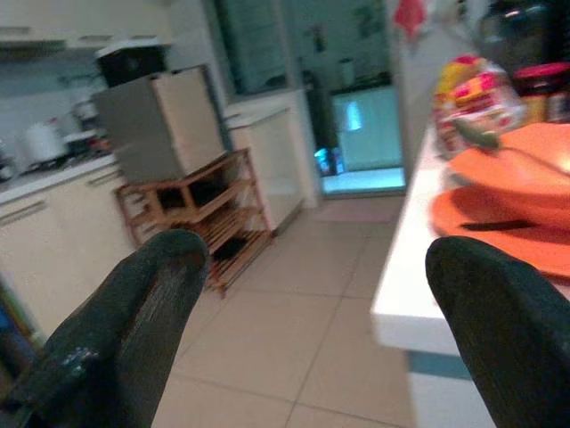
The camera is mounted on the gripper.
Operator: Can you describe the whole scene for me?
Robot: This is a slightly blurry view of a kitchen with a pale tiled floor, seen between two dark gripper fingers. A white counter on the right holds orange dishes and some packaged items, while cabinets and a wooden rack stand on the left. A doorway at the back opens onto another area with a bluish light.
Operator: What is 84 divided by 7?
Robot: It's 12
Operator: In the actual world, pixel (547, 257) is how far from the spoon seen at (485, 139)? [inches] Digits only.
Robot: 6.3
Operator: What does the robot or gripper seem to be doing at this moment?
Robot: Not clear; its gripper is open and empty
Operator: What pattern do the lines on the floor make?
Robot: The lines between the floor tiles form a grid of large, plain squares or rectangles.
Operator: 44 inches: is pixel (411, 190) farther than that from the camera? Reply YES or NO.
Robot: NO
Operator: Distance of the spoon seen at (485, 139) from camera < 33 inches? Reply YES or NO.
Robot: YES
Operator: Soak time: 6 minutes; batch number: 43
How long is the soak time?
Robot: The soak time is 6 minutes.
